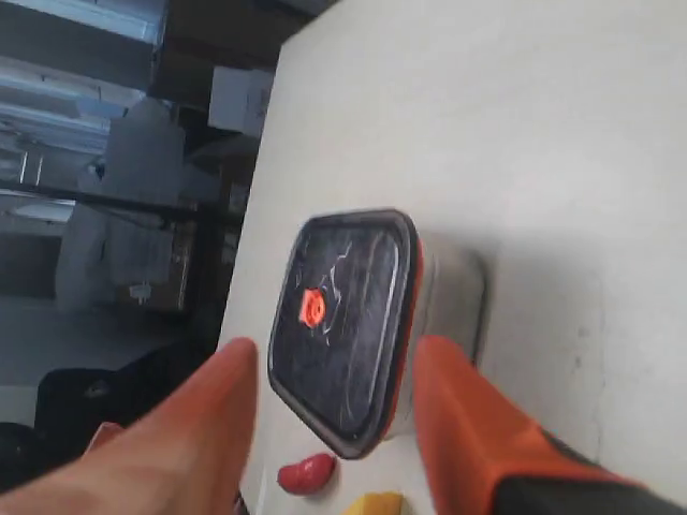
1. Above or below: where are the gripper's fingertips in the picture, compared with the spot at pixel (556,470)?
above
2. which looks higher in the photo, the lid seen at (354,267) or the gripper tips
the lid seen at (354,267)
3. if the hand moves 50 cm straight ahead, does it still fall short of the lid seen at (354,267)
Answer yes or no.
no
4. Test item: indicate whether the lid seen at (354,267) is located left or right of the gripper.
right
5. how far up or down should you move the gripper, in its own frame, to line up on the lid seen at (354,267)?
8.0 cm down
